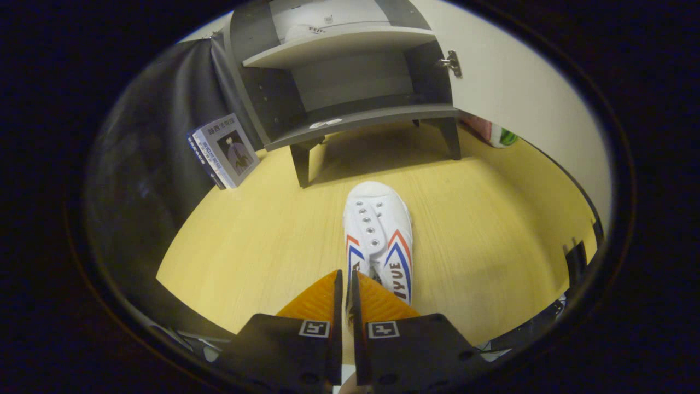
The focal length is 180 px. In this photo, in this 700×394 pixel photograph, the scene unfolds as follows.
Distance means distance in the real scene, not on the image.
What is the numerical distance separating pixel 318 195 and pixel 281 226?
9.6cm

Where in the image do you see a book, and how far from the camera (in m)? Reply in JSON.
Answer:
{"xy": [227, 151], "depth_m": 0.423}

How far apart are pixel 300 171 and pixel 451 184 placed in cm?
28.1

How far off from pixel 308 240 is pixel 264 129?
0.220 m

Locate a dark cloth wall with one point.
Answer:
(158,148)

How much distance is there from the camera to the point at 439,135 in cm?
40.7

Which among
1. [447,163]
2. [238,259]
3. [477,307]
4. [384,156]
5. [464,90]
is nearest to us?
[477,307]

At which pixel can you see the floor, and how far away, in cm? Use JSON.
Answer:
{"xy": [262, 241], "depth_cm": 27.8}

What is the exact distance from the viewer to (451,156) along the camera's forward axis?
31.6cm

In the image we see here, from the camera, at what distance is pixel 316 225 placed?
28.3cm

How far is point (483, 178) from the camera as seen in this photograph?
26.0cm

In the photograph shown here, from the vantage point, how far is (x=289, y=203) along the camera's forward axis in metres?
0.339

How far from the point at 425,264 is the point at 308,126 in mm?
302

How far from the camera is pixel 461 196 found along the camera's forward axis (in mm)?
245

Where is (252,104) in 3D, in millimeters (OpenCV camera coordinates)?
(-165, -186, 212)

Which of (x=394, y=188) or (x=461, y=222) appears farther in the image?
(x=394, y=188)

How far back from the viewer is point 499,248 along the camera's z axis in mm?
167

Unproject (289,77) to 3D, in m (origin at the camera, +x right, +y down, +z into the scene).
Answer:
(-0.174, -0.386, 0.335)

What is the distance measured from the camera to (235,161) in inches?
18.19

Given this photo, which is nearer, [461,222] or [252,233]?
[461,222]
